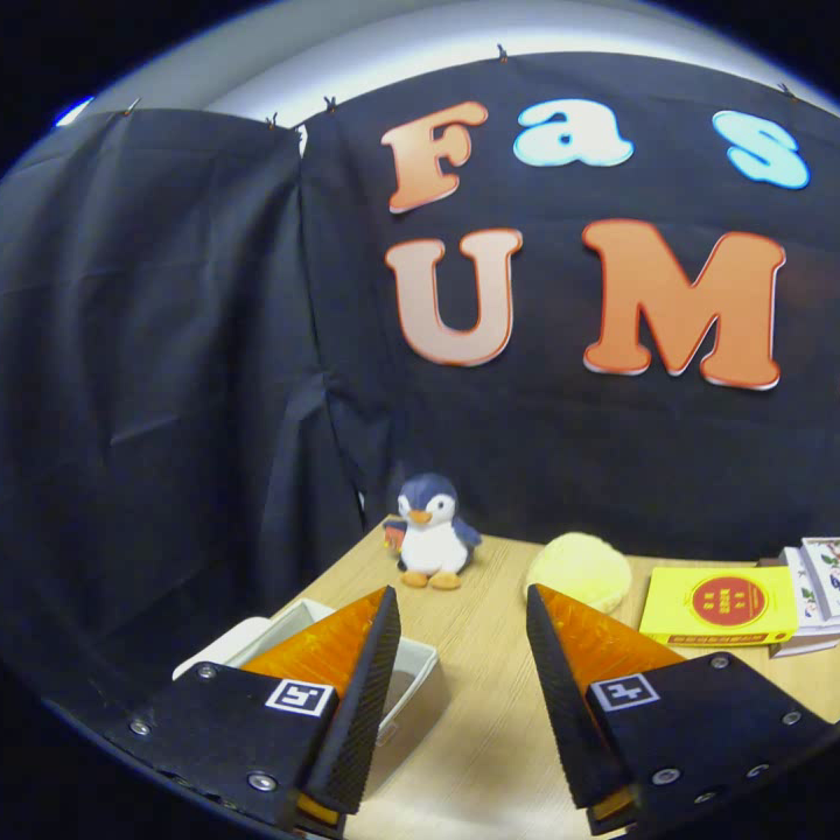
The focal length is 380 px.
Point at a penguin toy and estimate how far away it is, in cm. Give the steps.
Pixel: (438, 540)
Edges: (404, 529), (480, 534)
Size in the image = sqrt((480 - 404)^2 + (534 - 529)^2) = 76 px
Physical size ≈ 13.4 cm
Distance = focal length * physical size / size in the image = 380 * 13.4 / 76 = 67.0 cm
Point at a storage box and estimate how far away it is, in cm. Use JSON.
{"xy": [418, 695], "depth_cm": 28.9}
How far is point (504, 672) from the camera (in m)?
0.44
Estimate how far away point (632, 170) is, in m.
0.47
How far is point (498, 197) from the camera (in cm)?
62.2
